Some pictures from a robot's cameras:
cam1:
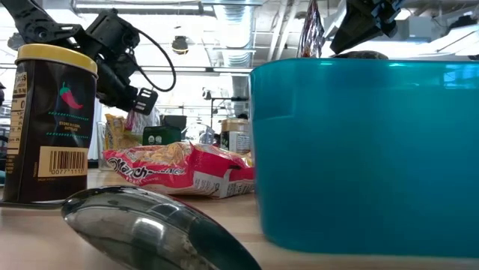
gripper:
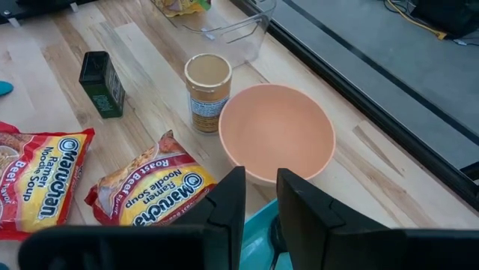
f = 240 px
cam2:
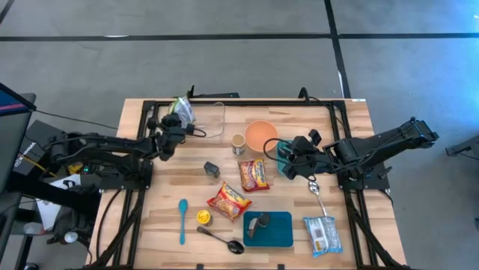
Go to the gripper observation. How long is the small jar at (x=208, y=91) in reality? 113 mm or so.
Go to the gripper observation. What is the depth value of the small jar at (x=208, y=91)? Roughly 289 mm from the viewpoint.
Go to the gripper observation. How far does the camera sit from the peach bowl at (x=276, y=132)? Roughly 372 mm.
